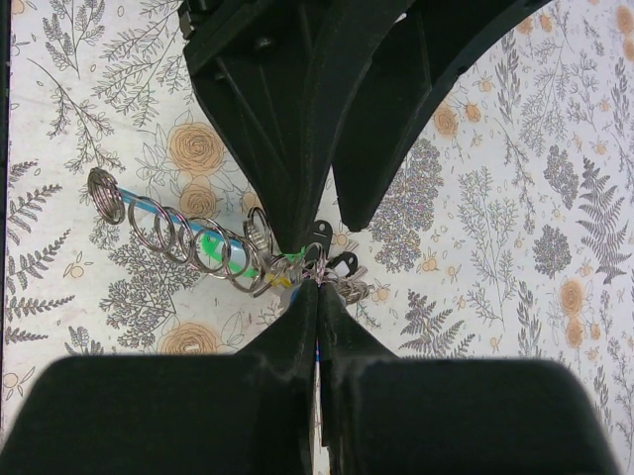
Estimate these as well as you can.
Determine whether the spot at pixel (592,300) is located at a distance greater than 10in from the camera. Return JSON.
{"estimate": true}

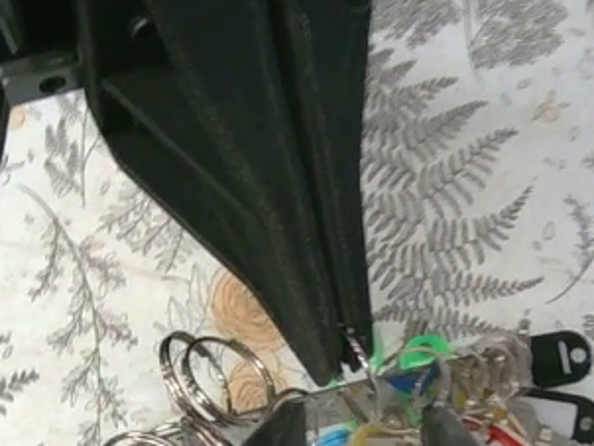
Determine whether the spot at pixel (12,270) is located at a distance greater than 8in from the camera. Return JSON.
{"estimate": true}

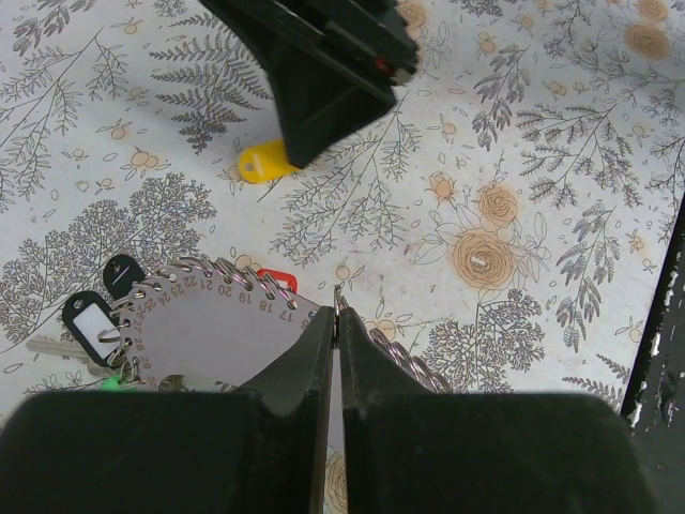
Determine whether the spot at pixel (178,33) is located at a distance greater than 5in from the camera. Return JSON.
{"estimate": true}

